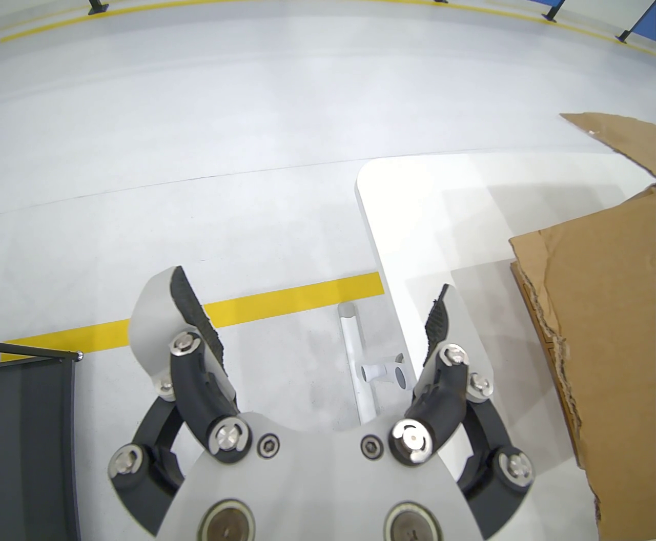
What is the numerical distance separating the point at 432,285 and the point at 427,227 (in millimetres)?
78

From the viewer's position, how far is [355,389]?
842mm

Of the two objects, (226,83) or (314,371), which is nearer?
(314,371)

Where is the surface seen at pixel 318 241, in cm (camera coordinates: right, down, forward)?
(-0.2, -15.1, 105.2)

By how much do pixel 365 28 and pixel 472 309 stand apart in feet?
7.718

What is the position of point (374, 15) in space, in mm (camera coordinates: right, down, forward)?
(440, -2045, 1787)

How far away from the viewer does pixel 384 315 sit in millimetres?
960

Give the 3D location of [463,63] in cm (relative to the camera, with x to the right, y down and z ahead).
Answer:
(105.2, -155.0, 166.8)

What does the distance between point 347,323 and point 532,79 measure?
243.4 cm

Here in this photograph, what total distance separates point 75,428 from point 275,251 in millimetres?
915

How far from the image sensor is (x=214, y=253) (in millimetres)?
989

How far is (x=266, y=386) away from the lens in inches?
32.78

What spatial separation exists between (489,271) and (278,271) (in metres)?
0.784

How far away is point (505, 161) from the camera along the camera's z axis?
369 mm

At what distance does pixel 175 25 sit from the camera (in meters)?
1.532

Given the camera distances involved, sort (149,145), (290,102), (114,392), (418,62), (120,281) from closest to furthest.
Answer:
1. (114,392)
2. (120,281)
3. (149,145)
4. (290,102)
5. (418,62)

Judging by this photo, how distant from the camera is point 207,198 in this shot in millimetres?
1077

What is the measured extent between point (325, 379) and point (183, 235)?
802 millimetres

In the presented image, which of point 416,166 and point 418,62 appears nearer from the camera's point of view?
point 416,166

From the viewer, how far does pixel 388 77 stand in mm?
1504

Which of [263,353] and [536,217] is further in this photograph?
[263,353]

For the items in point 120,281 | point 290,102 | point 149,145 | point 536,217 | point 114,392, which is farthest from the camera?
point 290,102

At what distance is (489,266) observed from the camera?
30.0 centimetres
